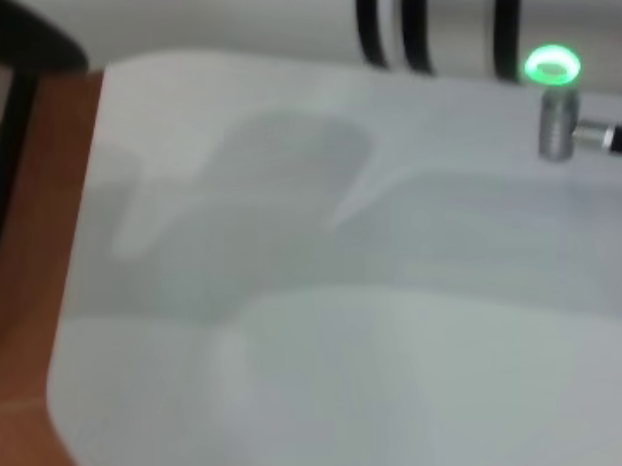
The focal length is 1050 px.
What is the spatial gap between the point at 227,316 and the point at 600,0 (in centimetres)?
17.2

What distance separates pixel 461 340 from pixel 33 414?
110.0 centimetres

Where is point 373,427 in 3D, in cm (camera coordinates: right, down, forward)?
(1.9, 5.8, 31.1)

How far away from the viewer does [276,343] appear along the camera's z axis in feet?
1.12

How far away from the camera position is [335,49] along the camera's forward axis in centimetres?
26.4

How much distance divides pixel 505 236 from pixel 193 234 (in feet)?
0.37

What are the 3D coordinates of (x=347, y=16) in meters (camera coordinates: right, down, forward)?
(0.009, -0.052, 0.253)

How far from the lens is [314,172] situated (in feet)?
1.29

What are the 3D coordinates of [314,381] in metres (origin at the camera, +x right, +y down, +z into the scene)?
(0.001, 0.047, 0.327)

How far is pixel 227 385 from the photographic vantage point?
332 mm

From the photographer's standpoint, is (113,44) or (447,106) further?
(447,106)

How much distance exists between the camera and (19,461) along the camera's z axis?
128.6cm

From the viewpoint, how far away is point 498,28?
24.0 cm

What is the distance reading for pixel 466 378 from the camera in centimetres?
31.7

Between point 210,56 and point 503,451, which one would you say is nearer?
point 503,451

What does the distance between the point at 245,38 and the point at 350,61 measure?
2.8cm

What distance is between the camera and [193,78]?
17.53 inches

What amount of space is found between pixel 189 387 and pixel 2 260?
1271 mm

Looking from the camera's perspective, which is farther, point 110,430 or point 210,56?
point 210,56

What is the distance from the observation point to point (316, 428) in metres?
0.32

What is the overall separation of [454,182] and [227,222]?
0.08 m
